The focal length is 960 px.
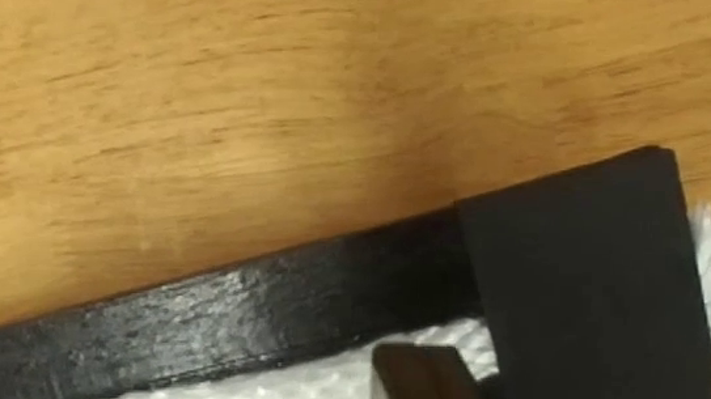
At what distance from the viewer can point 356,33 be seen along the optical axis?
0.28 meters

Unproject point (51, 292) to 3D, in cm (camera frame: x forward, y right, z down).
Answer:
(28.2, -9.2, 2.8)

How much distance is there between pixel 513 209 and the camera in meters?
0.23

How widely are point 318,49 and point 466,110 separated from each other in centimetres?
4.5

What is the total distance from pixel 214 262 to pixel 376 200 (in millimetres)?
51

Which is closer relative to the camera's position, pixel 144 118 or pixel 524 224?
pixel 524 224

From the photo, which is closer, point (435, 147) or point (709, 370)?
point (709, 370)

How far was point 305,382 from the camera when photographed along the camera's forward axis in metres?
0.23

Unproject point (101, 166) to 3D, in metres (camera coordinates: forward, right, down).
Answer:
(0.281, -0.075, -0.010)

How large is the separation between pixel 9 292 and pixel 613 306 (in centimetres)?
17.3

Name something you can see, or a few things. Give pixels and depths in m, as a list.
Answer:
- rail (194, 319): 0.230 m
- flat black cover (593, 308): 0.231 m

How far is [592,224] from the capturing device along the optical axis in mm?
230

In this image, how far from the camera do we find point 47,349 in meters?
0.23

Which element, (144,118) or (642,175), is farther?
(144,118)

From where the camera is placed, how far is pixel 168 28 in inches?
11.00

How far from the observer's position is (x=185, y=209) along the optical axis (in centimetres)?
28.2

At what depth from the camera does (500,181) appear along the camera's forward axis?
0.929 feet

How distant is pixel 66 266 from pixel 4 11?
7.6 cm
